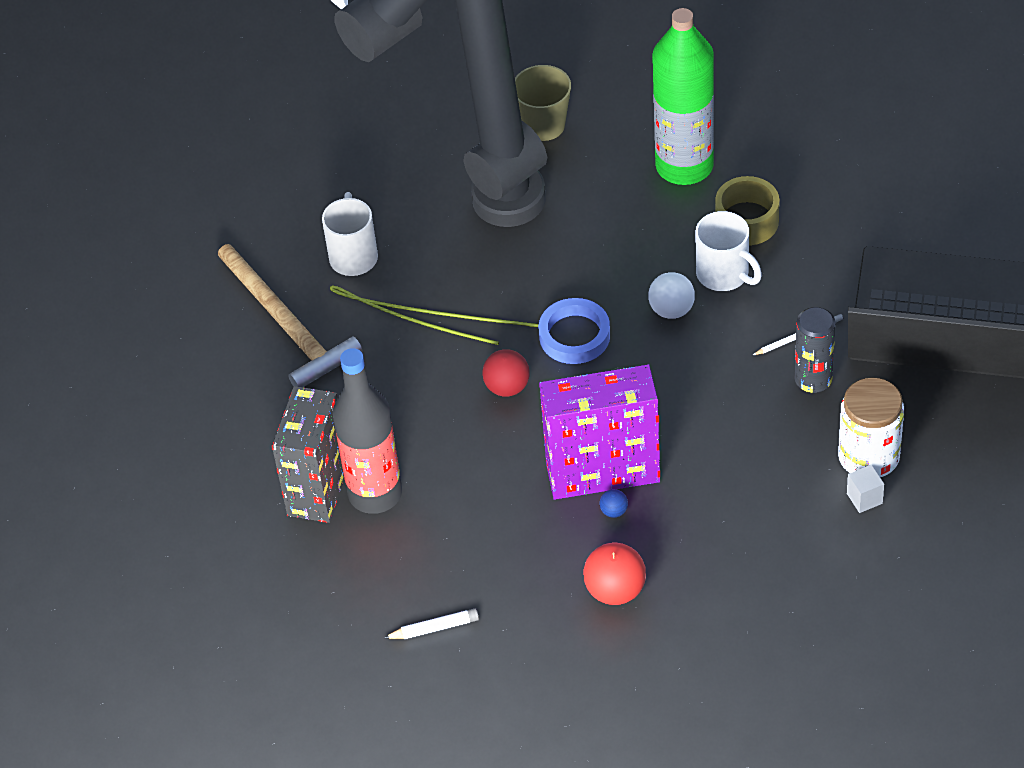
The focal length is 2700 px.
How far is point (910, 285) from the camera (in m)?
3.893
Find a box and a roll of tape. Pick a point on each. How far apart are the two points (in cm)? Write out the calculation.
Box: at (601, 431), depth: about 360.8 cm
Roll of tape: at (574, 310), depth: about 390.2 cm
Gap across the image: about 17.2 cm
Depth gap = 390.2 - 360.8 = 29.4 cm
Straight-line distance = sqrt(gap across the image^2 + depth gap^2) = sqrt(17.2^2 + 29.4^2) = 34.1 cm
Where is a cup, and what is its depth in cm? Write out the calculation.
Location: (543, 99)
Opposite edges: (540, 65), (551, 138)
Size in pixels = sqrt((551 - 540)^2 + (138 - 65)^2) = 74 px
True size: about 11.3 cm
Depth = focal length * true size / size in pixels = 2700 * 11.3 / 74 = 412.3 cm
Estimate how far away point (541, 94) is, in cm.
413.7
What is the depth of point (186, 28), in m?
4.320
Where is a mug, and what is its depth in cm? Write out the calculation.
Location: (724, 252)
Opposite edges: (714, 212), (732, 289)
Size in pixels = sqrt((732 - 714)^2 + (289 - 212)^2) = 79 px
True size: about 11.4 cm
Depth = focal length * true size / size in pixels = 2700 * 11.4 / 79 = 389.6 cm
